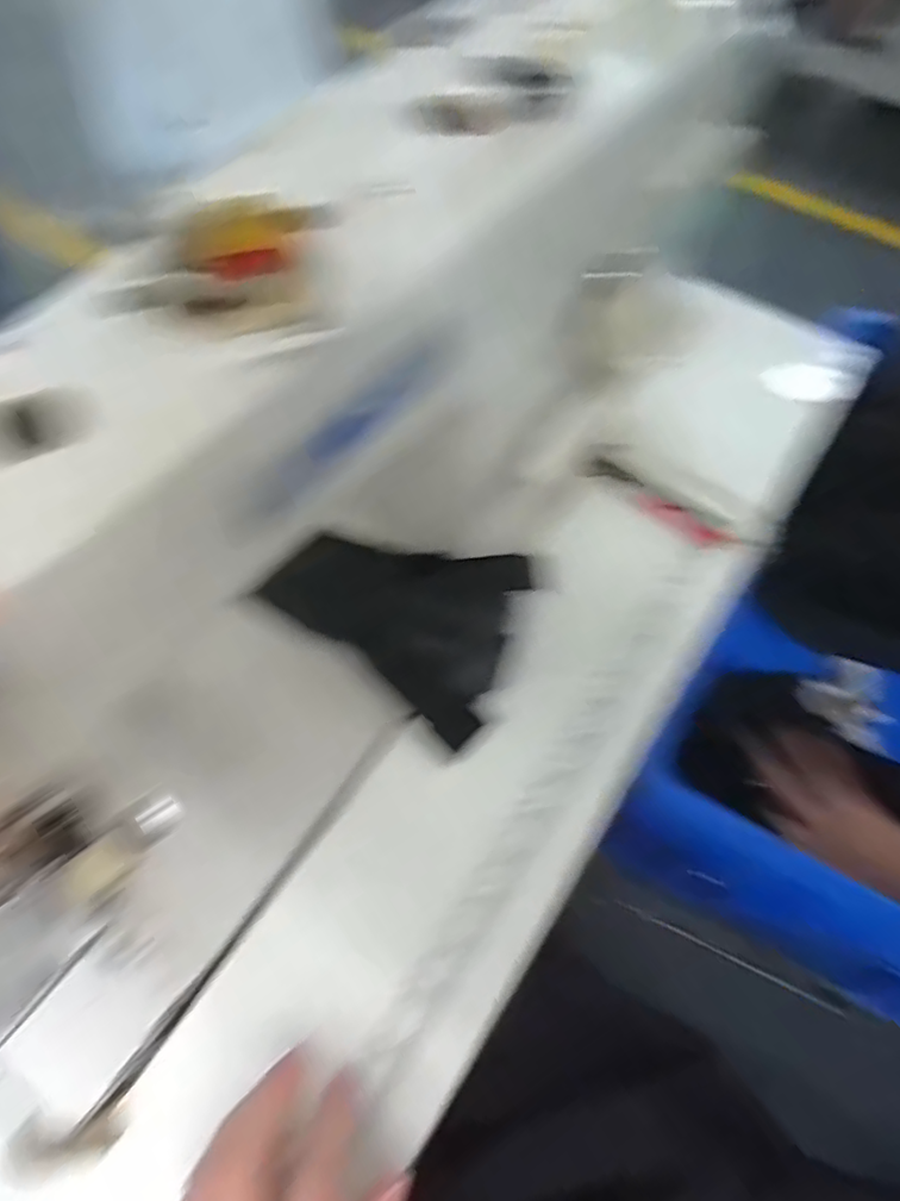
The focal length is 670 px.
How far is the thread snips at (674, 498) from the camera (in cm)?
42.7
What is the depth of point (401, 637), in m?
0.391
